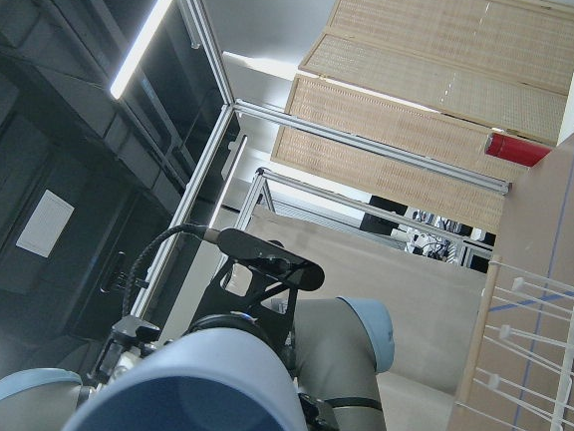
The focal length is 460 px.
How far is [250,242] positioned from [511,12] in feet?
7.674

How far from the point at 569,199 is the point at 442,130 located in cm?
95.4

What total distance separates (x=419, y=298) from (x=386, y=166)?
0.564 m

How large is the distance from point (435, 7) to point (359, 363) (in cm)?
222.4

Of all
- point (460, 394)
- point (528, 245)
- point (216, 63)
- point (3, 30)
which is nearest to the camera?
point (460, 394)

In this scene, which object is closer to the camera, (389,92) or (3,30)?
(389,92)

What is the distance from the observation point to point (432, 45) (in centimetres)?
214.2

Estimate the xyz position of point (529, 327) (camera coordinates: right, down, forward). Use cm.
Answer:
(49.8, 23.0, 95.7)

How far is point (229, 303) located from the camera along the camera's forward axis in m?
0.369

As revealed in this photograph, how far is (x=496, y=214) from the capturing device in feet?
6.119

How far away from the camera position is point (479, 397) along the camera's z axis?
3.596 ft

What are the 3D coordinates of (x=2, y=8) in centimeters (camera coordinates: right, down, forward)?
(-159.6, -116.1, 251.5)

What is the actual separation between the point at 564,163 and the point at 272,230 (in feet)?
3.955

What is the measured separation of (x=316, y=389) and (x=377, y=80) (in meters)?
1.836

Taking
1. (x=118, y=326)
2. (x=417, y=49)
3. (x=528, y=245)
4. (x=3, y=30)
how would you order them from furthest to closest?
1. (x=3, y=30)
2. (x=417, y=49)
3. (x=528, y=245)
4. (x=118, y=326)

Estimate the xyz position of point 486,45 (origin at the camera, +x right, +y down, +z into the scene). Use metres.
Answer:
(0.922, -0.785, 2.122)

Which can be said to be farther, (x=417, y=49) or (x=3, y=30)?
(x=3, y=30)

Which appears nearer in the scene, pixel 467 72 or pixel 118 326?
pixel 118 326

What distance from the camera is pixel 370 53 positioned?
7.006ft

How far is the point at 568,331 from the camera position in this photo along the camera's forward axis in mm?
772

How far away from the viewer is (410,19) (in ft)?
7.233

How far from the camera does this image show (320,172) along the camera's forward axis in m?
1.980

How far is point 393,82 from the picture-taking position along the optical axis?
2.040 metres
